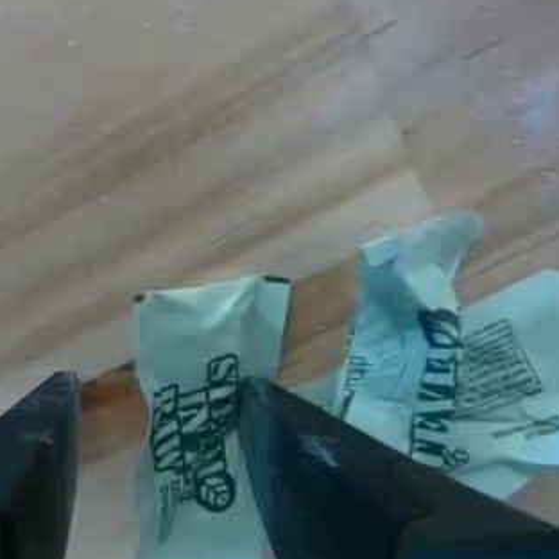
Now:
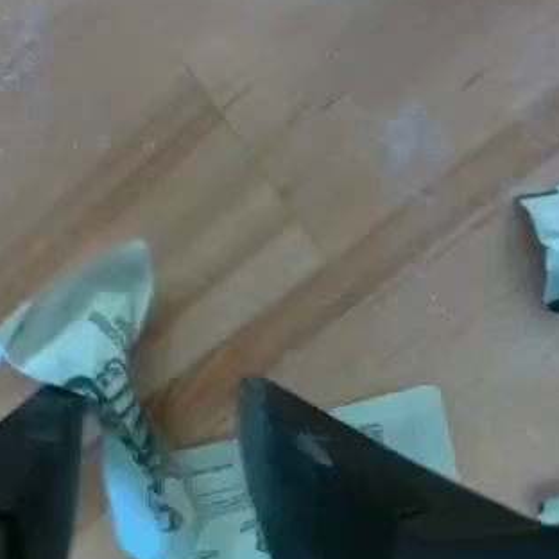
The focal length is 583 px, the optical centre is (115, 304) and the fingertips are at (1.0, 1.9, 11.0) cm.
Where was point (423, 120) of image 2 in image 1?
out of view
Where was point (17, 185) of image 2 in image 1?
[153, 61]
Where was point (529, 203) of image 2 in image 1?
out of view
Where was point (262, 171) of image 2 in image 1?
[391, 105]
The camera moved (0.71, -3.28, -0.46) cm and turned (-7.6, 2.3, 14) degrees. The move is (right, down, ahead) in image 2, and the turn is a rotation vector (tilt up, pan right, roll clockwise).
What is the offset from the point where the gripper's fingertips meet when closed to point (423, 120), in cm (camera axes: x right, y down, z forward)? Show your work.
In image 1: out of view, so can't triangulate
Depth ≈ 9.5 cm
Right of the camera = (x − centre x) × depth / focal length = (423 − 115) × 9.5 / 583 = 5.0 cm
Down from the camera = (y − centre y) × depth / focal length = (120 − 304) × 9.5 / 583 = -3.0 cm
Offset = (right, down, depth) − fingertips = (5.0, -3.0, 9.5) − (1.0, 1.9, 11.0) = (4.0, -4.9, -1.5) cm
Between the fingers? no
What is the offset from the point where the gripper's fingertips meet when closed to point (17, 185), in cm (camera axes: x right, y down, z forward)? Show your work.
In image 1: (153, 61)
Lens distortion: small
Corrected for the turn = (153, 61) rotated by (7.6, -2.3, -14) degrees = (58, -34)
Shift in y = -34 − 185 = -219 px
Pixels from centre = -34 − 304 = -338 px
Depth = (focal length × move down − pixels from centre × move ahead) / shift = (583 × (-3.28) − (-338) × (-0.46)) / (-219) = (-1912.24 − 155.48) / (-219) = -2067.72 / (-219) = 9.4 cm
Right of the camera = (x − centre x) × depth / focal length = (17 − 115) × 9.4 / 583 = -1.6 cm
Down from the camera = (y − centre y) × depth / focal length = (185 − 304) × 9.4 / 583 = -1.9 cm
Offset = (right, down, depth) − fingertips = (-1.6, -1.9, 9.4) − (1.0, 1.9, 11.0) = (-2.6, -3.8, -1.6) cm
Between the fingers? no
